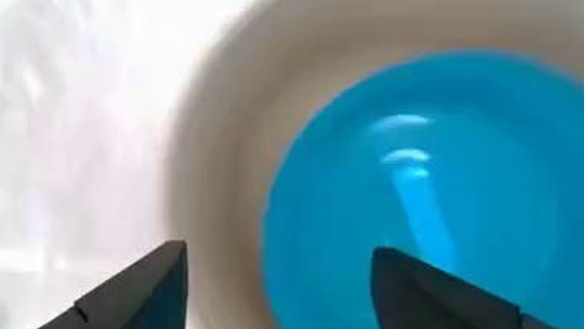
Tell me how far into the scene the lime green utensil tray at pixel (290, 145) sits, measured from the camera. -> Not visible
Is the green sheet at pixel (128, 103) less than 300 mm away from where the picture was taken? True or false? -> Not in the image
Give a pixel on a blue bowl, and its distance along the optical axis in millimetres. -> (465, 232), 209 mm
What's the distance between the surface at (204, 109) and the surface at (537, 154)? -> 128 mm
